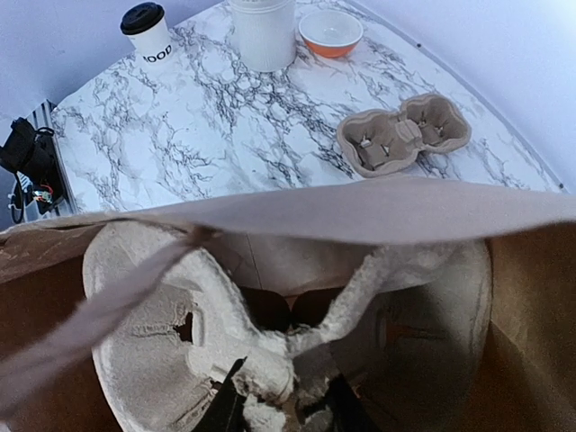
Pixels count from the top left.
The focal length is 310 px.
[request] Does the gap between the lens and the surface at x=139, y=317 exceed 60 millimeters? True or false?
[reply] True.
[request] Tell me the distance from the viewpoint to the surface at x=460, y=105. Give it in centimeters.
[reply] 48.0 centimeters.
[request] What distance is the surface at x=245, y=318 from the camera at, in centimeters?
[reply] 6.3 centimeters.
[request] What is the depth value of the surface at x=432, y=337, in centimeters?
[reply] 11.7 centimeters.
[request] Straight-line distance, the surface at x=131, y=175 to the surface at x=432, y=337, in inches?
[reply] 19.1 inches.
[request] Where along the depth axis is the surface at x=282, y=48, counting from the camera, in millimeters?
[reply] 484 millimeters.
